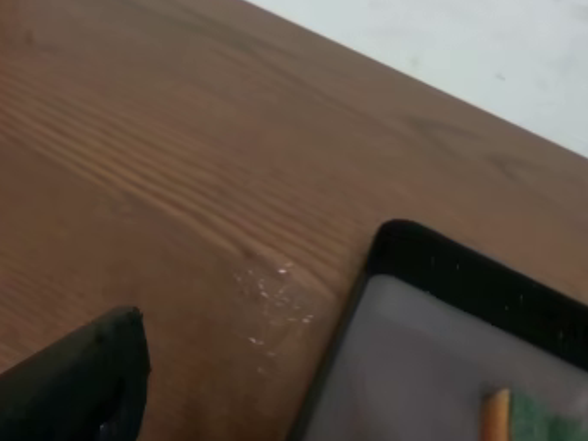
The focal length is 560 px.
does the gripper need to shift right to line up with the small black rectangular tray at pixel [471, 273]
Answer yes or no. yes
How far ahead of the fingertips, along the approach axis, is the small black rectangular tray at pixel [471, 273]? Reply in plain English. The small black rectangular tray at pixel [471, 273]: 8.1 inches.
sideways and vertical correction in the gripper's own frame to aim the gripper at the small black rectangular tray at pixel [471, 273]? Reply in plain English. The alignment correction needed for the small black rectangular tray at pixel [471, 273] in the tool frame is 2.4 inches right and 6.1 inches down.
